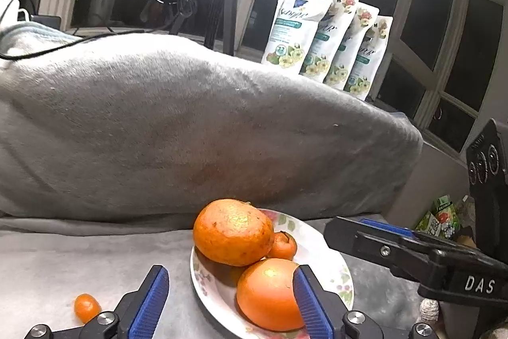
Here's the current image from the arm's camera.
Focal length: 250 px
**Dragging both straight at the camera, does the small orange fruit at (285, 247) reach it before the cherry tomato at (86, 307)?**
no

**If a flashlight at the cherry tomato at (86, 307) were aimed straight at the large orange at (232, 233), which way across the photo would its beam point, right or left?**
right

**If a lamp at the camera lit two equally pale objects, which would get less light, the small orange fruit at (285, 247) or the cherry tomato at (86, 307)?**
the small orange fruit

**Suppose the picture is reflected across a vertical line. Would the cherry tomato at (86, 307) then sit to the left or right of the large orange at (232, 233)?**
right

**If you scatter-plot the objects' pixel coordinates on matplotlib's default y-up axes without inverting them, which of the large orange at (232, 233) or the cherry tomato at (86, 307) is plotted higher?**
the cherry tomato

